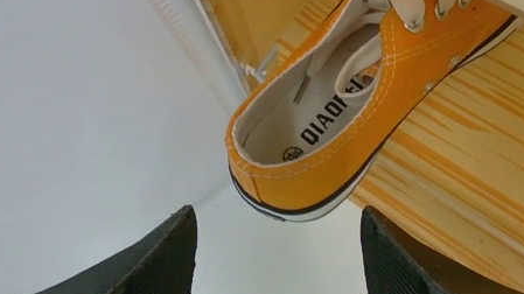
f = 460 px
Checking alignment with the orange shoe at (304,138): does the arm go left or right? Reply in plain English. Compared with the jaws, the orange shoe is off to the right.
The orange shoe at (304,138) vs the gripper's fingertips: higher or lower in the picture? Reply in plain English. The orange shoe at (304,138) is higher in the picture.
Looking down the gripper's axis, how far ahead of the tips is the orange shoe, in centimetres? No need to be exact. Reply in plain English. Along the tool axis, the orange shoe sits beyond the tool tip by 8 cm.
